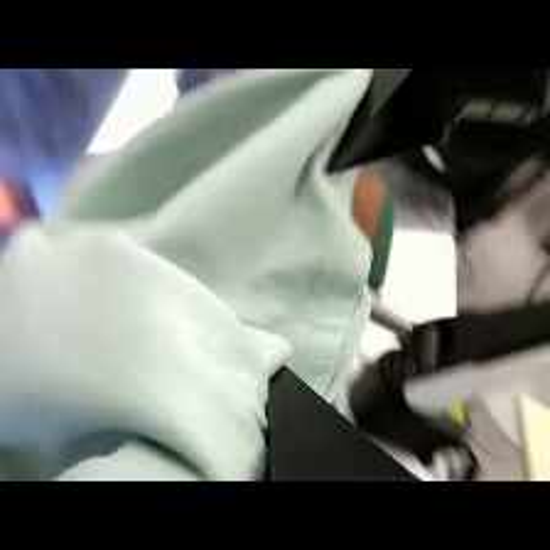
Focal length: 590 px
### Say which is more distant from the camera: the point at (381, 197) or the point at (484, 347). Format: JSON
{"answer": "point at (381, 197)"}

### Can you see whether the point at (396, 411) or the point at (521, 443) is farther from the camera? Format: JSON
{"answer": "point at (521, 443)"}

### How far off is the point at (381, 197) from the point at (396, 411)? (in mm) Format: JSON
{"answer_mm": 361}

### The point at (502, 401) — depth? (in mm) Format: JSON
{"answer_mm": 849}

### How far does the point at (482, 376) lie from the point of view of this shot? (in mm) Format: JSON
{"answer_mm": 621}

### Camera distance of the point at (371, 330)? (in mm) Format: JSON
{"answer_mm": 831}

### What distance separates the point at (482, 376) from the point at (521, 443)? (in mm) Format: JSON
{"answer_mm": 262}

